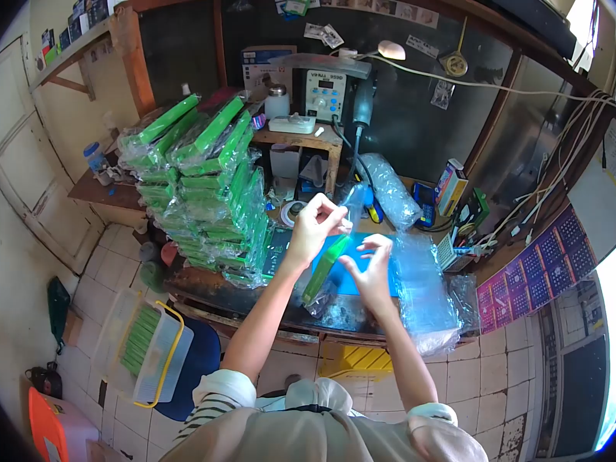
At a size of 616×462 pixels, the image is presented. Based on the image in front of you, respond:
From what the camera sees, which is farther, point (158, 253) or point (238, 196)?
point (158, 253)

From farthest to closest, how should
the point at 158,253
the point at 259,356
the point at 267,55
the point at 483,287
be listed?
the point at 158,253
the point at 483,287
the point at 267,55
the point at 259,356

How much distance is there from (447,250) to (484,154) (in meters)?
0.36

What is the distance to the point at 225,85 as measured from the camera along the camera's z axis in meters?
0.62

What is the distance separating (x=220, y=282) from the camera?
591mm

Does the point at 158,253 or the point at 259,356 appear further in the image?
the point at 158,253

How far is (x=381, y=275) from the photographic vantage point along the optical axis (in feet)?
1.23

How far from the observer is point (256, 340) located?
31.7 cm

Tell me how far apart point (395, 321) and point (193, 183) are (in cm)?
42.0

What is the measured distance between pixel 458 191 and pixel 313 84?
556mm

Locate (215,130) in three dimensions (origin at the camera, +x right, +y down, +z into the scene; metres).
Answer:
(-0.158, -0.169, 0.354)

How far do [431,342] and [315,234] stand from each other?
0.46 m

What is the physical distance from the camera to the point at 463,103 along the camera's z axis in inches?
22.51

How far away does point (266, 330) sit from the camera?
1.075ft

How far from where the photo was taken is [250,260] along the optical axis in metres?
0.56

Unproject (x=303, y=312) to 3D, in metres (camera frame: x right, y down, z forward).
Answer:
(-0.012, 0.201, 0.557)

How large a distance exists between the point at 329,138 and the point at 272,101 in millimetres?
160

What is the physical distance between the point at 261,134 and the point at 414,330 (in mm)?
594

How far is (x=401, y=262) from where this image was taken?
632 mm

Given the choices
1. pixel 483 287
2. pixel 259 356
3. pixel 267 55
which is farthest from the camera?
pixel 483 287

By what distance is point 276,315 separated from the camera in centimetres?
34.3

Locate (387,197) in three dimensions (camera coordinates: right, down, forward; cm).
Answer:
(22.9, -9.5, 65.1)
